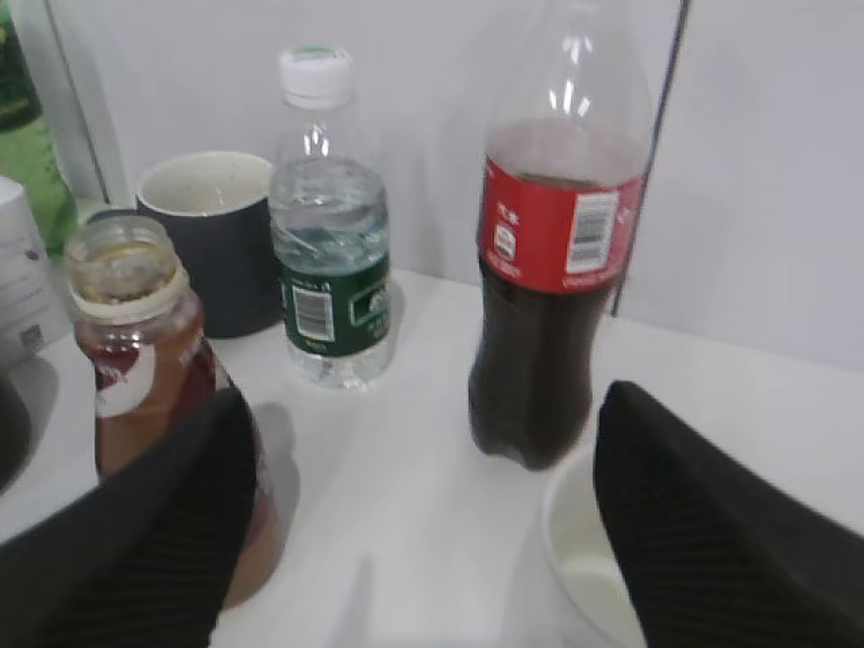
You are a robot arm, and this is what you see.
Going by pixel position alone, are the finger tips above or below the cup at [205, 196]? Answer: Below.
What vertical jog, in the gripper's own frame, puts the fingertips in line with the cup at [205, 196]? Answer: 38mm down.
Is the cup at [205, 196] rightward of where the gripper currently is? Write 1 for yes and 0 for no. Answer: 0
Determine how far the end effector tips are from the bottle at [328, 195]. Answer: About 203mm.
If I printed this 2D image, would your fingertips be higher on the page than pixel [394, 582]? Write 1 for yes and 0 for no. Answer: 1.
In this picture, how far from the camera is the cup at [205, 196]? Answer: About 408mm.
